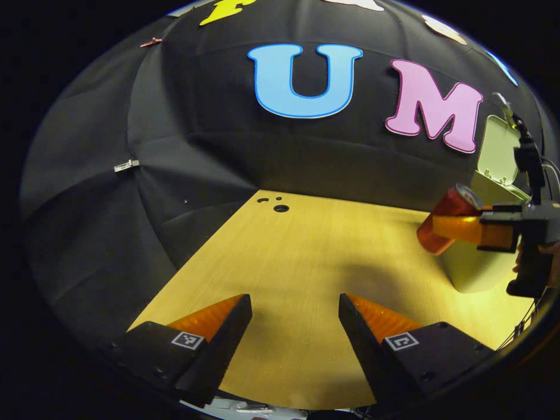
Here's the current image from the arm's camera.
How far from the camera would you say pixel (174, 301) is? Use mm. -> Maybe 291 millimetres.
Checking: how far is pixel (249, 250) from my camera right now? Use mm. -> It's about 457 millimetres away.
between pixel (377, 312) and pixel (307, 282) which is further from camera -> Pixel (307, 282), it's more distant.
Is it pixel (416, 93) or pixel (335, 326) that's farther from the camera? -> pixel (416, 93)
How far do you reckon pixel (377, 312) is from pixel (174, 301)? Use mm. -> Somewhere around 362 millimetres.
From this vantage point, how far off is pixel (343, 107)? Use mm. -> Looks like 443 millimetres.
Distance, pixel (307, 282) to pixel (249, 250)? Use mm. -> approx 172 millimetres
